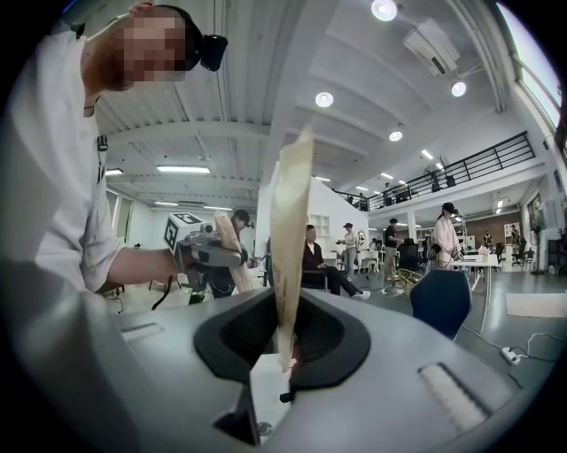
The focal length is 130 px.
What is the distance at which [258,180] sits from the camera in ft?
11.336

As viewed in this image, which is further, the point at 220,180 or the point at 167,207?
the point at 167,207

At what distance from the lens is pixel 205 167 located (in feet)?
7.107

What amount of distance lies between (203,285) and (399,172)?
9439 millimetres

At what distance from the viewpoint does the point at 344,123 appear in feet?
15.098

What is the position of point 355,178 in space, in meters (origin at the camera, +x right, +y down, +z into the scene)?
(4.140, -2.630, 7.296)

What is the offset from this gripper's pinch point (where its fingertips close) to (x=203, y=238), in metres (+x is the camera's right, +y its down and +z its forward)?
(-0.165, -0.019, 0.139)

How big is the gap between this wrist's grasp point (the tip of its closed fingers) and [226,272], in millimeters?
175

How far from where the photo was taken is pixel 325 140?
18.810 ft

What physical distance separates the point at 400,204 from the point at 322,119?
15.835 feet

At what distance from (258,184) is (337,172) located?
20.709 ft

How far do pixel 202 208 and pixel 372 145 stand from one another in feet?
27.921

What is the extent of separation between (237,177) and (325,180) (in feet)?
21.590

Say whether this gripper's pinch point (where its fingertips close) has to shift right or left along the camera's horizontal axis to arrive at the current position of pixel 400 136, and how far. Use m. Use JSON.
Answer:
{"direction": "right", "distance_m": 4.115}

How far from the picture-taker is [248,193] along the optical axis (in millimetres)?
4473

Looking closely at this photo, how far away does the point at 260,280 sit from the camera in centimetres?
168.0

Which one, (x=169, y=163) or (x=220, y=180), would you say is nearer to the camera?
(x=169, y=163)

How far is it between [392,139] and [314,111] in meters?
3.161

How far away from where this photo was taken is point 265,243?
9.774 ft

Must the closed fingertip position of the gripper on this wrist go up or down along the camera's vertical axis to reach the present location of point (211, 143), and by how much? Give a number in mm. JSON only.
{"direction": "up", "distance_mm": 1427}

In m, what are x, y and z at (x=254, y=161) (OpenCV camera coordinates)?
(-0.669, -1.255, 2.580)

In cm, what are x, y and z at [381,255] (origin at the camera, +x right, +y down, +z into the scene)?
(593.5, 211.0, 721.9)

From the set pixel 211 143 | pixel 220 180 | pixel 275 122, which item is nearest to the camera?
pixel 275 122

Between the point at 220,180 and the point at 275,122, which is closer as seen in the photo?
the point at 275,122

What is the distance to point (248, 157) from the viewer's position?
2422mm

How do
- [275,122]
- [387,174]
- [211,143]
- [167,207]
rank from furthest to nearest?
[387,174], [167,207], [211,143], [275,122]

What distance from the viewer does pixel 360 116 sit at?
13.598 feet
